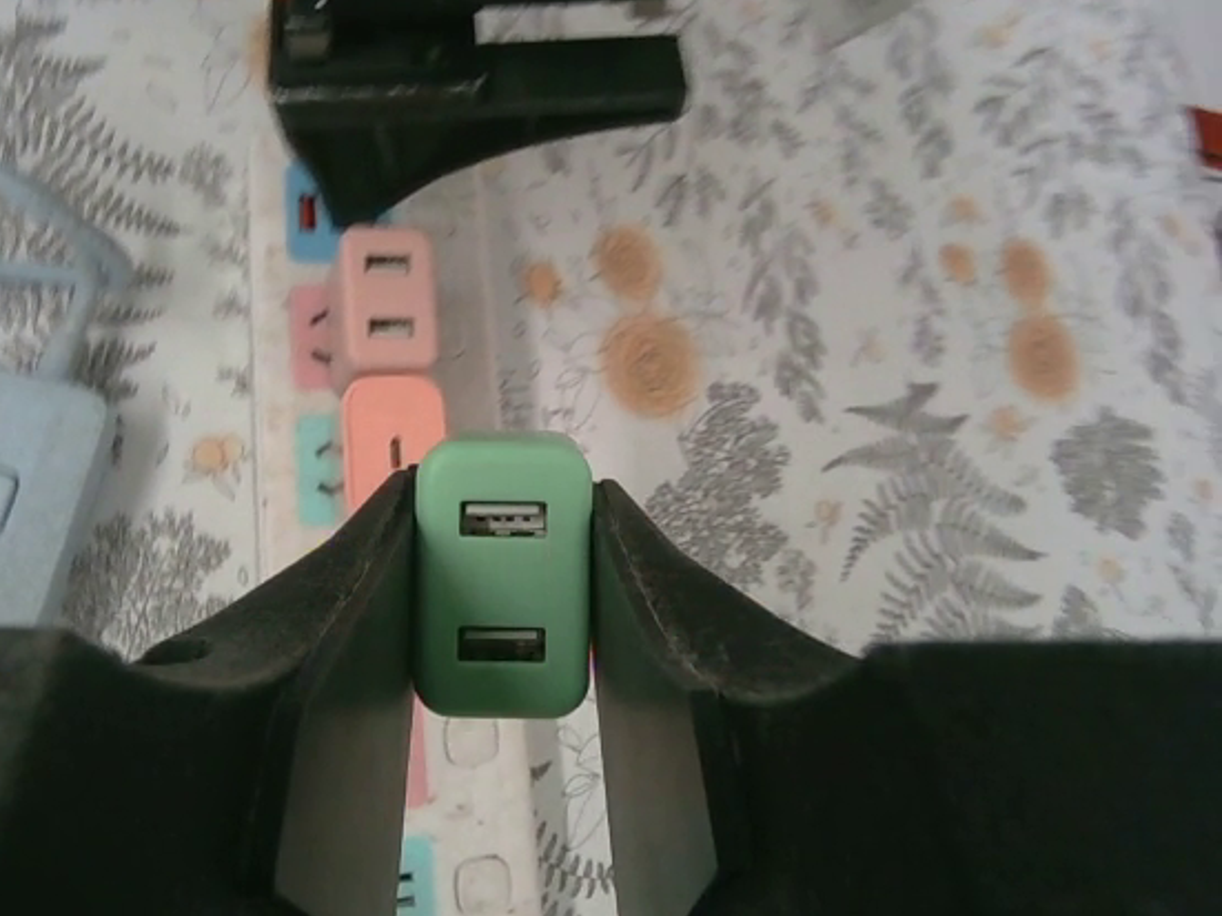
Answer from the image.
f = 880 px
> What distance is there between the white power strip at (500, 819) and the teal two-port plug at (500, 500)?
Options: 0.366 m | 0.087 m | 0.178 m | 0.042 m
0.178 m
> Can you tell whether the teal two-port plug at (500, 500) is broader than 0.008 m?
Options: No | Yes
Yes
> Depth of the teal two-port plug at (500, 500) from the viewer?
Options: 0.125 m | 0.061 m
0.125 m
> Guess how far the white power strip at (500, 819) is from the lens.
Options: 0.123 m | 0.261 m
0.261 m
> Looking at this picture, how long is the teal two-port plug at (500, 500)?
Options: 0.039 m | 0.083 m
0.039 m
